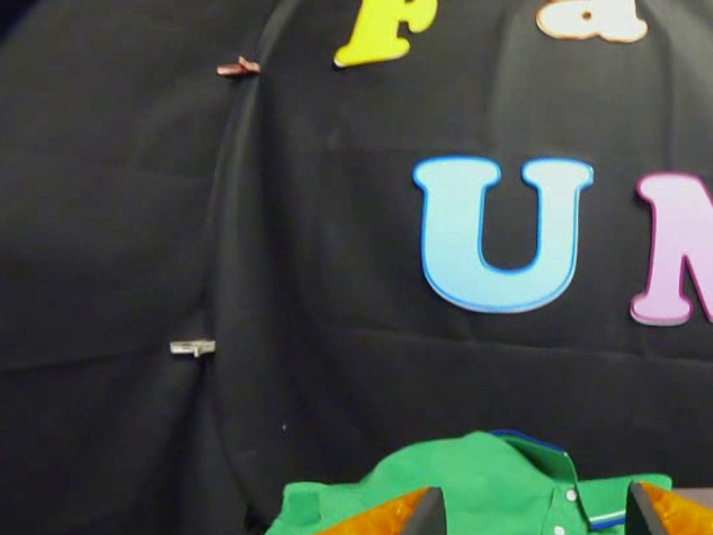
**Question:** Please report the distance between the lens and the surface at (273, 112). Answer in a sentence.
**Answer:** Its depth is about 1.029 m.

**Question:** Please report the distance between the lens and the surface at (403, 41). Answer in a sentence.
**Answer:** Its depth is about 0.880 m.

**Question:** Please report the distance between the lens and the surface at (198, 415). Answer in a sentence.
**Answer:** Its depth is about 0.941 m.

**Question:** Please report the distance between the lens and the surface at (392, 265). Answer in a sentence.
**Answer:** Its depth is about 0.848 m.

**Question:** Please report the distance between the lens and the surface at (590, 67). Answer in a sentence.
**Answer:** Its depth is about 0.672 m.

**Question:** Please report the distance between the lens and the surface at (226, 348). Answer in a sentence.
**Answer:** Its depth is about 0.977 m.

**Question:** i need the depth for the surface at (625, 291)
Answer in a sentence.
**Answer:** It's about 0.629 m away.

